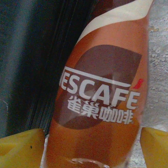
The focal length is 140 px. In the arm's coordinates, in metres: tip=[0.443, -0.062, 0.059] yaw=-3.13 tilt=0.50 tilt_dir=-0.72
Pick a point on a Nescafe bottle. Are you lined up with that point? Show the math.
Nescafe bottle: pixel (102, 105)
Going straight down, the gripper lands at: (91, 135)
Gap right in the picture ~ 0.011 m
Gap up in the picture ~ 0.026 m
Picture right, in the arm's axes = (cos(yaw), sin(yaw)) = (cos(-3.13), sin(-3.13)) = (-1.000, -0.012)
Picture up, in the arm's axes = (-sin(yaw), cos(yaw)) = (0.012, -1.000)
Move = gap right * picture right + gap up * picture up = 0.011 * (-1.000, -0.012) + 0.026 * (0.012, -1.000) = (-0.011, -0.026) m
Target = tip + move = (0.443, -0.062) + (-0.011, -0.026) = (0.432, -0.088) m
Distance to move = sqrt((-0.011)**2 + (-0.026)**2) = 0.028 m
Lined up (within 0.02 m)? 0.028 >= 0.02, so no
